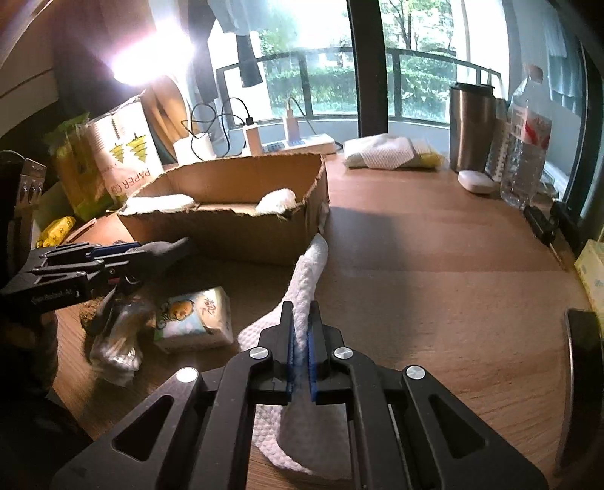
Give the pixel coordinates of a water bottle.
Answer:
(526,150)

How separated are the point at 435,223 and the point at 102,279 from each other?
0.338 m

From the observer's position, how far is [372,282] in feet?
0.649

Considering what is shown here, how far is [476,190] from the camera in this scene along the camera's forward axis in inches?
10.54

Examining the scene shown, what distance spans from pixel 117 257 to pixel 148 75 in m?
0.512

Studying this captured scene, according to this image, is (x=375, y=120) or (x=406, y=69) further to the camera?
(x=406, y=69)

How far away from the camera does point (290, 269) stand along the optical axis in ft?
0.733

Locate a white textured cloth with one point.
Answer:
(307, 271)

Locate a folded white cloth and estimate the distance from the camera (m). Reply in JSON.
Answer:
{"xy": [385, 150], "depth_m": 0.352}

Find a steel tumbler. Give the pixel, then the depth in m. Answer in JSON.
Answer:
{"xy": [472, 127], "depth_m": 0.265}

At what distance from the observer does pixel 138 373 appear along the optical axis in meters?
0.147

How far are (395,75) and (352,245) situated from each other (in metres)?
1.890

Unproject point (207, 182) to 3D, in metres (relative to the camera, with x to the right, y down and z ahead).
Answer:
(-0.139, -0.098, 0.326)

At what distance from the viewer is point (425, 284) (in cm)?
18.5

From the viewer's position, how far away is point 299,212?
17.6 centimetres

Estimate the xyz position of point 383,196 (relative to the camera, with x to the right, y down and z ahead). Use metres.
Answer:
(0.116, -0.068, 0.299)

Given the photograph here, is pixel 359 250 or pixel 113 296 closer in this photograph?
pixel 113 296

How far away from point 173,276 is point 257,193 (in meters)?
0.157

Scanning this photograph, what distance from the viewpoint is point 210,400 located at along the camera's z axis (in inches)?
2.41

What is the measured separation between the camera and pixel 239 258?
0.235 meters

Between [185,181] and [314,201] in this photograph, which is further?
[185,181]

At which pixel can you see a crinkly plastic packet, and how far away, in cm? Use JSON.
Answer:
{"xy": [116, 339], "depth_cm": 14.0}
